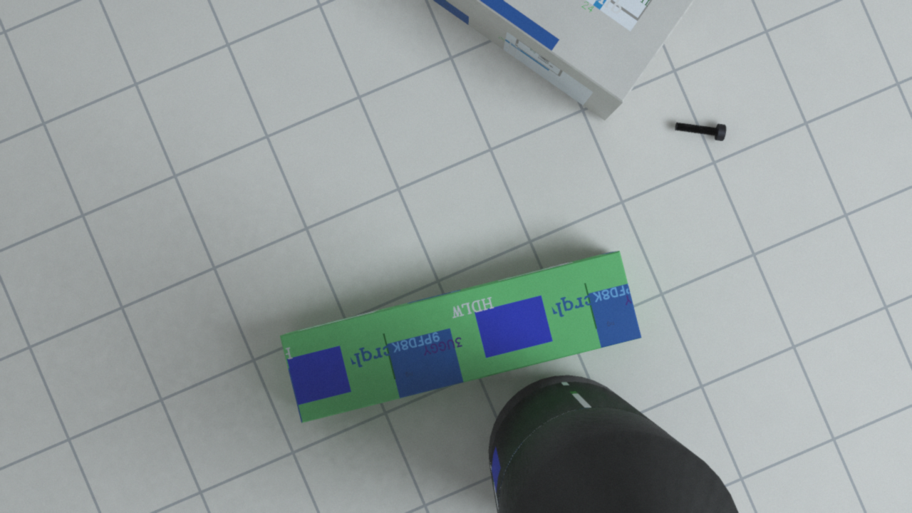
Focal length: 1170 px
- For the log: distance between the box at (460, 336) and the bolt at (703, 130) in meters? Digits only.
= 0.181
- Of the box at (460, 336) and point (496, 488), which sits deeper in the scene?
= box at (460, 336)
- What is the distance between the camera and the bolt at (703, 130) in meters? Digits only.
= 0.657
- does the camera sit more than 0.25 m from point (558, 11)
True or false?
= true
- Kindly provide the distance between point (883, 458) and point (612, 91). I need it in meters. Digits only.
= 0.266
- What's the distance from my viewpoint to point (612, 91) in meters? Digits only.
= 0.592
